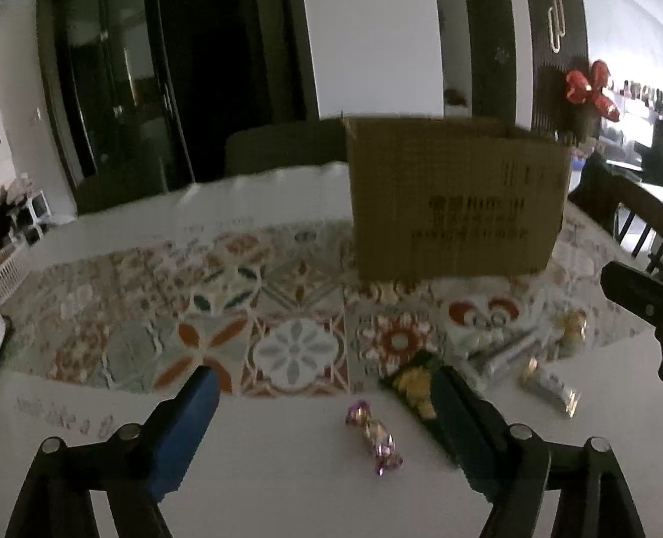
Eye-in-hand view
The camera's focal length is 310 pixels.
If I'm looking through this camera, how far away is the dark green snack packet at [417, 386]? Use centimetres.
around 20.5 cm
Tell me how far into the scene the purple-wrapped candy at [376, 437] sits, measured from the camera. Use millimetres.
around 171 mm
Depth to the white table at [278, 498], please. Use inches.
around 6.1 in
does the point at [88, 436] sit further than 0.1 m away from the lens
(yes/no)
yes
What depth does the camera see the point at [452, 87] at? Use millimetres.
around 3171 mm
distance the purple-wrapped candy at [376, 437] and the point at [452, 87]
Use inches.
around 162.0 in
